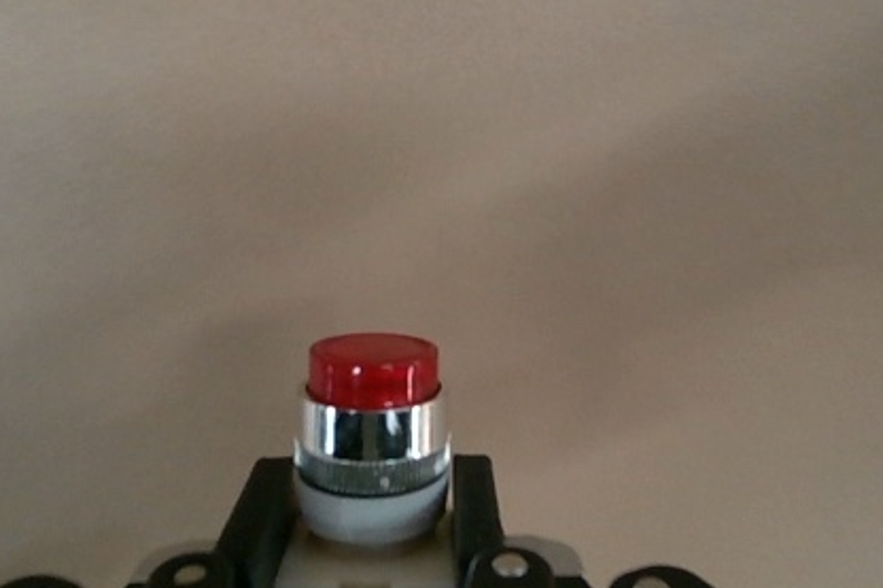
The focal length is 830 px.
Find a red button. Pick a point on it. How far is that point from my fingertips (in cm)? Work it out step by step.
Where the fingertips would meet: at (373, 504), depth ≈ 16.4 cm
Red button: at (359, 370), depth ≈ 14.4 cm
Ahead = object depth - fingertip depth = 14.4 - 16.4 = -2.0 cm
Right of the fingertips ≈ -0.1 cm
Down from the fingertips ≈ -3.1 cm
Distance = √(ahead² + right² + down²) = √((-2.0)² + (-0.1)² + (-3.1)²) = 3.7 cm
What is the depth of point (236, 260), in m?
0.23
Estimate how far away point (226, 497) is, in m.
0.24
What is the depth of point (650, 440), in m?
0.25
